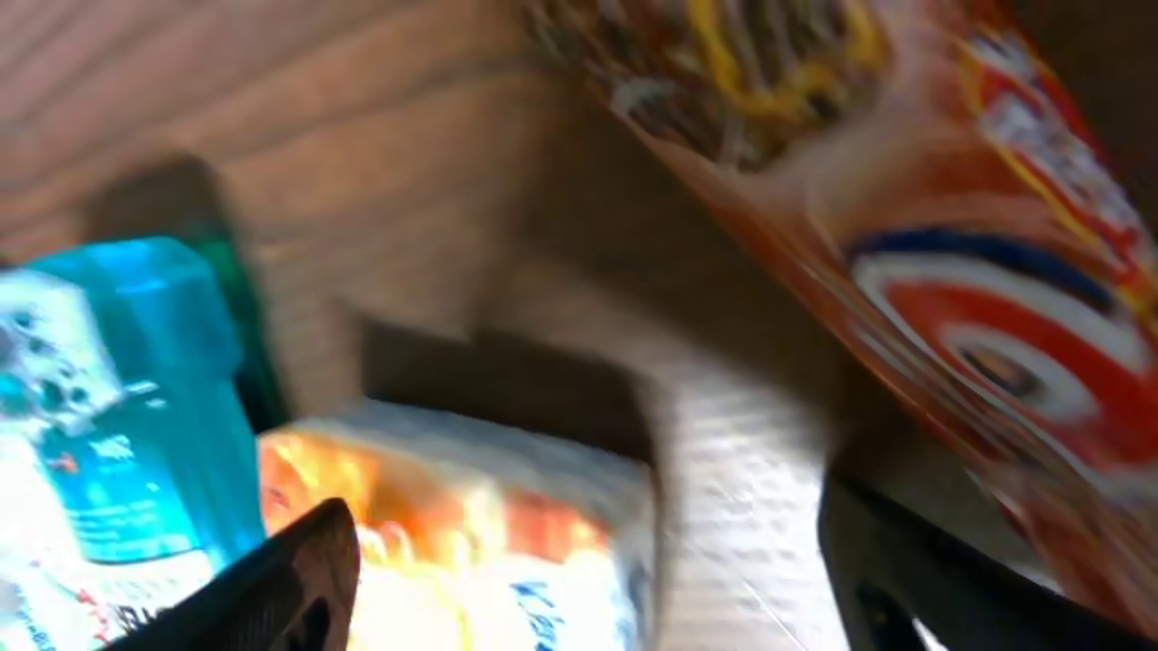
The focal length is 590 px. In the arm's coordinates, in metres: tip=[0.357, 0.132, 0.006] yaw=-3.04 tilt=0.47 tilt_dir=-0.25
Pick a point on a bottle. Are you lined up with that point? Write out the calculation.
Bottle: at (107, 418)
Spot straight below the gripper: (572, 538)
Error right in the picture ~ -0.103 m
Error up in the picture ~ 0.005 m
Picture right, in the arm's axes = (cos(yaw), sin(yaw)) = (cos(-3.04), sin(-3.04)) = (-0.995, -0.101)
Picture up, in the arm's axes = (-sin(yaw), cos(yaw)) = (0.101, -0.995)
Move = error right * picture right + error up * picture up = -0.103 * (-0.995, -0.101) + 0.005 * (0.101, -0.995) = (0.103, 0.005) m
Goal = tip + move = (0.357, 0.132) + (0.103, 0.005) = (0.460, 0.137) m
Length of the move = sqrt(0.103**2 + 0.005**2) = 0.103 m
Lined up (within 0.02 m)? 0.103 >= 0.02, so no
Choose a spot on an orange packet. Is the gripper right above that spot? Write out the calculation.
Orange packet: at (471, 523)
Spot straight below the gripper: (572, 538)
Error right in the picture ~ -0.015 m
Error up in the picture ~ 0.002 m
Picture right, in the arm's axes = (cos(yaw), sin(yaw)) = (cos(-3.04), sin(-3.04)) = (-0.995, -0.101)
Picture up, in the arm's axes = (-sin(yaw), cos(yaw)) = (0.101, -0.995)
Move = error right * picture right + error up * picture up = -0.015 * (-0.995, -0.101) + 0.002 * (0.101, -0.995) = (0.015, 0.000) m
Goal = tip + move = (0.357, 0.132) + (0.015, 0.000) = (0.372, 0.132) m
Length of the move = sqrt(0.015**2 + 0.000**2) = 0.015 m
Lined up (within 0.02 m)? 0.015 < 0.02, so yes
